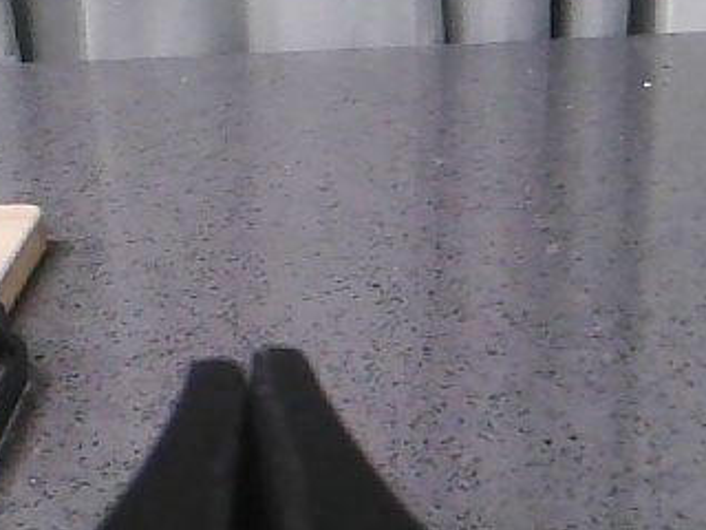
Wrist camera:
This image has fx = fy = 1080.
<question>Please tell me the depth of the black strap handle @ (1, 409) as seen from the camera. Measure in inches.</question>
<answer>It's roughly 12.0in from the lens.</answer>
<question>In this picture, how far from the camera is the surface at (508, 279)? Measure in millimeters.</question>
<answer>The camera is 401mm from the surface at (508, 279).</answer>
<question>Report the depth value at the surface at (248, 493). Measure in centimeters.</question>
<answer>Its depth is about 9.8cm.</answer>
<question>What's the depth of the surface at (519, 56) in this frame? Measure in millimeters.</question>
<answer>About 695mm from the camera.</answer>
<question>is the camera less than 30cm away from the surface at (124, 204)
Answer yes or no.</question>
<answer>No</answer>
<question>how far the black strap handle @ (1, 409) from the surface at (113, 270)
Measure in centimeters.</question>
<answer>That's roughly 11.7cm.</answer>
